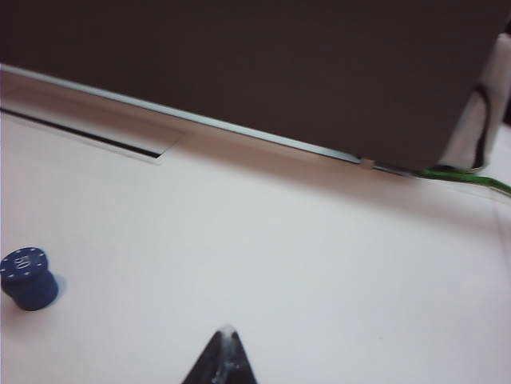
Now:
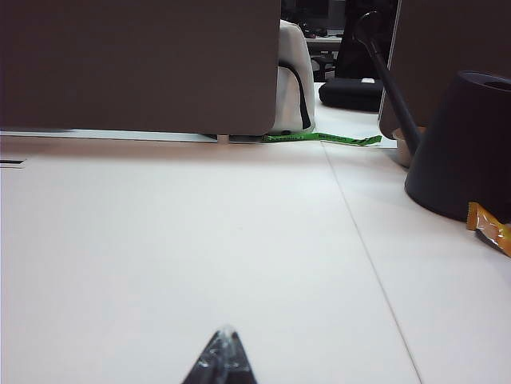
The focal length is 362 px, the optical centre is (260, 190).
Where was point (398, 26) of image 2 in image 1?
out of view
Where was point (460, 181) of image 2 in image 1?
out of view
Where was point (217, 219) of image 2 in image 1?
[355, 311]
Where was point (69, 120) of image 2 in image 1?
[208, 108]
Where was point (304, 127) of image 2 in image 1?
[473, 166]
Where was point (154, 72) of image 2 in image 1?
[311, 78]
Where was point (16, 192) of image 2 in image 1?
[150, 202]
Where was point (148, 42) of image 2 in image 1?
[313, 44]
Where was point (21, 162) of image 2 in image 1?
[159, 155]
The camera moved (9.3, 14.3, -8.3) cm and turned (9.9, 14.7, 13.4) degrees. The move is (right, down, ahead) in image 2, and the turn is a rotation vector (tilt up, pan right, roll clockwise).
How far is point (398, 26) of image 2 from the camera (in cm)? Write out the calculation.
Match in image 1: out of view, so can't triangulate
Depth ~ 61.8 cm
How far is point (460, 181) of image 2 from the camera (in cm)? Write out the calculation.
Match in image 1: out of view, so can't triangulate
Depth ~ 46.6 cm
